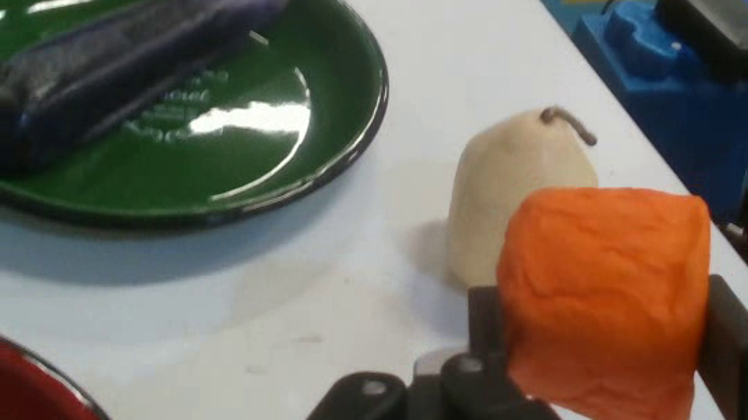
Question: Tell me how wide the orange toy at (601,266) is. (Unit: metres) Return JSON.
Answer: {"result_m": 0.040}

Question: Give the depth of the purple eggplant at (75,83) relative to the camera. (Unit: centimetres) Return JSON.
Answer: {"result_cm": 36.6}

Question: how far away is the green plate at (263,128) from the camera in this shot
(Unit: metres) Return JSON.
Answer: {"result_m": 0.423}

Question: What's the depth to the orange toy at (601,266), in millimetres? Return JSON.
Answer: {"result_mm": 169}

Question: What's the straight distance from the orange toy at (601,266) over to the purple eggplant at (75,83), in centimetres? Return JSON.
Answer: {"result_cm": 28.1}

